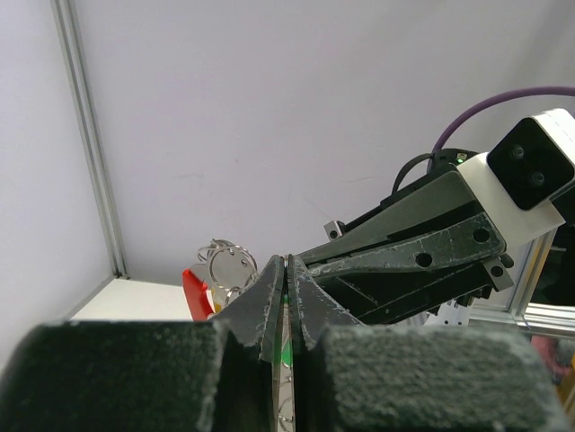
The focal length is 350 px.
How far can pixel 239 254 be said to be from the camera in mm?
168

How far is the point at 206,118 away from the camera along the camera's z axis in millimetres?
752

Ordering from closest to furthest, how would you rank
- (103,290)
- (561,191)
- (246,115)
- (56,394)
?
(56,394), (561,191), (246,115), (103,290)

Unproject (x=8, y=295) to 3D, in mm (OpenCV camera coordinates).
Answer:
(-533, 145, 665)

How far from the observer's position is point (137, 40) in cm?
71.4

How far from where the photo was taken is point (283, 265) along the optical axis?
0.421 ft

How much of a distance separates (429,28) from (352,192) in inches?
13.02

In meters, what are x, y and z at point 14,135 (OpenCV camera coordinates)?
(-0.512, -0.158, 0.653)

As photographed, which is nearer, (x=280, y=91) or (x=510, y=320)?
(x=280, y=91)

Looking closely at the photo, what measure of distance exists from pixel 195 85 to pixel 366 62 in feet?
1.14

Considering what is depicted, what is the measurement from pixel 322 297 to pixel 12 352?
835 millimetres

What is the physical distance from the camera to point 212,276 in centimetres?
17.3

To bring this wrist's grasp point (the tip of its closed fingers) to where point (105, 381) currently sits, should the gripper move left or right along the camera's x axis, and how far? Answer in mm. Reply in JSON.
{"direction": "left", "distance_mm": 16}

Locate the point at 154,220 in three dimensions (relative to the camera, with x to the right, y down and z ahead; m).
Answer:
(-0.338, 0.001, 0.893)

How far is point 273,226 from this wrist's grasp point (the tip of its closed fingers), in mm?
681

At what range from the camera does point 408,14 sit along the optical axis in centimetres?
60.6

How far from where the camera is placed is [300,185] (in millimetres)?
774

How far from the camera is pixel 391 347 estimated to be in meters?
0.03

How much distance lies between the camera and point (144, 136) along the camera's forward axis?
0.80 meters

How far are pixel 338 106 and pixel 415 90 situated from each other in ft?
0.48

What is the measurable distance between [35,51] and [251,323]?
0.85m

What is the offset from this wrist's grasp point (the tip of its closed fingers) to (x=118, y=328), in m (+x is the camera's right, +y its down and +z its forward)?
(-0.017, -0.007, -0.115)

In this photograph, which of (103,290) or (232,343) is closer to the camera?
(232,343)

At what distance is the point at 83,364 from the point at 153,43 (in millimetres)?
815

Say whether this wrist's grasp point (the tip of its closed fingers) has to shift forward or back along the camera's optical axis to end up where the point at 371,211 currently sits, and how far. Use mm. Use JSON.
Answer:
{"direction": "forward", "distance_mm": 92}

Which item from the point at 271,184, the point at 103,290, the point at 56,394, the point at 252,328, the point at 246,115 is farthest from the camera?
the point at 103,290
